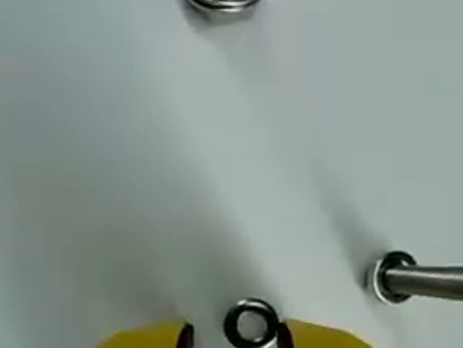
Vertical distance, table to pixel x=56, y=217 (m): 0.000
